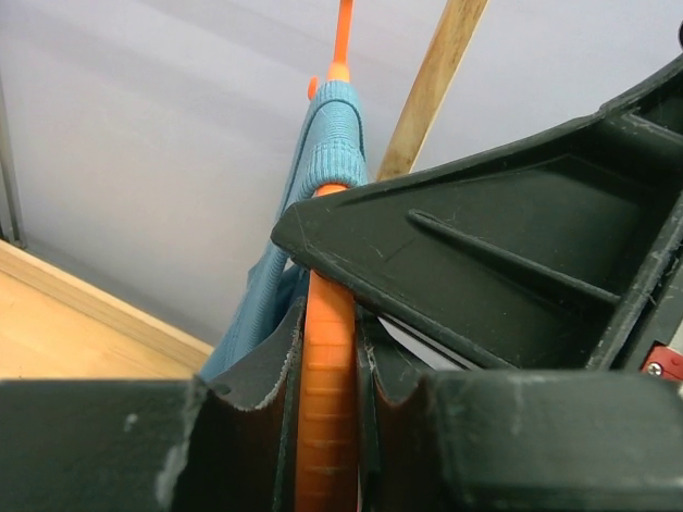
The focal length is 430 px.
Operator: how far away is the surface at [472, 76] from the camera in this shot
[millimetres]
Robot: Close to 394 mm.
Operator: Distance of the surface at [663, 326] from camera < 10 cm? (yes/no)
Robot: yes
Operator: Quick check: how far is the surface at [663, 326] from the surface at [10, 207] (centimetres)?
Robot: Around 87.5 cm.
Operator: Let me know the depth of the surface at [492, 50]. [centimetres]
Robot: Depth: 37.9 cm.
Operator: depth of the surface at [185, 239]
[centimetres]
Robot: It's 62.0 cm away.
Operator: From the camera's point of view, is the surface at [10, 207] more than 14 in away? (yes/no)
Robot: yes
